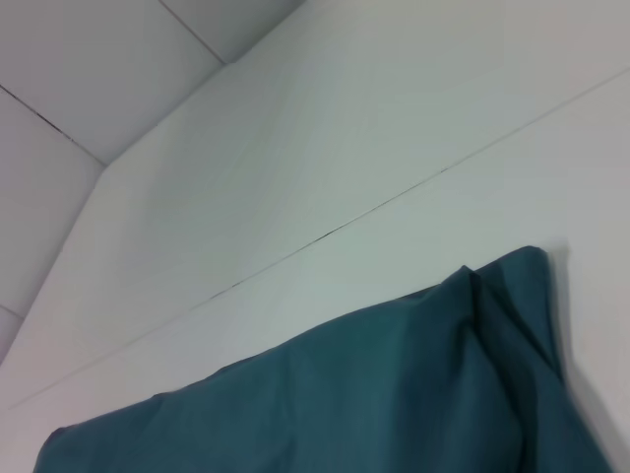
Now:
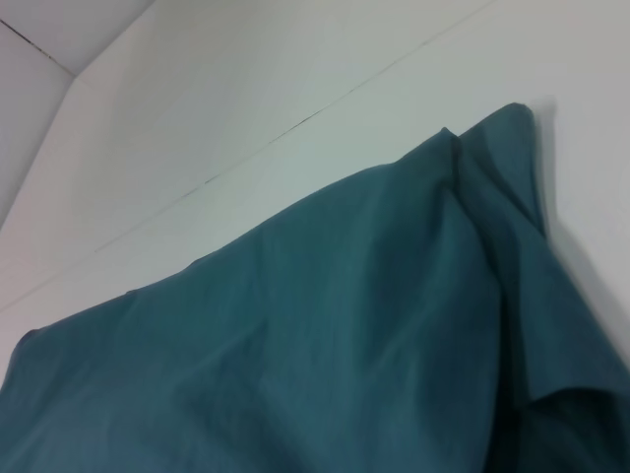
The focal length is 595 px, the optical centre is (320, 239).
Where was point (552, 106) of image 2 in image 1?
[566, 248]
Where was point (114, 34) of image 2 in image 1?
[146, 129]
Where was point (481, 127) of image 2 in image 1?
[499, 265]
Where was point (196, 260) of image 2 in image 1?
[223, 368]
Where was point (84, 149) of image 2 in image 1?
[114, 240]
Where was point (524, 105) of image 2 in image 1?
[539, 248]
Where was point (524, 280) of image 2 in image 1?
[544, 427]
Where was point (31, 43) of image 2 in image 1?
[67, 136]
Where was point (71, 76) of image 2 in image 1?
[102, 165]
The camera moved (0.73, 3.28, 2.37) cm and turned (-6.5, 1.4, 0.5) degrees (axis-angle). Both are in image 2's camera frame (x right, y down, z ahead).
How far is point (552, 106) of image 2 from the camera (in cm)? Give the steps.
Match in image 1: (566, 248)
Lens distortion: small
With the camera's turn undone = (566, 248) rotated by (6.5, -1.4, -0.5) degrees = (550, 178)
Parallax in y = 178 − 106 = 72 px
Pixels from centre = 178 − 239 = -61 px
Depth = (focal length × move down − pixels from centre × move ahead) / parallax = (595 × 3.28 − (-61) × 2.37) / 72 = (1951.6 − (-144.57)) / 72 = 2096.17 / 72 = 29.1 cm
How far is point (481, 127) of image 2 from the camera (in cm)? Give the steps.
Match in image 1: (499, 265)
Lens distortion: small
With the camera's turn undone = (499, 265) rotated by (6.5, -1.4, -0.5) degrees = (483, 196)
Parallax in y = 196 − 127 = 69 px
Pixels from centre = 196 − 239 = -43 px
Depth = (focal length × move down − pixels from centre × move ahead) / parallax = (595 × 3.28 − (-43) × 2.37) / 69 = (1951.6 − (-101.91)) / 69 = 2053.51 / 69 = 29.8 cm
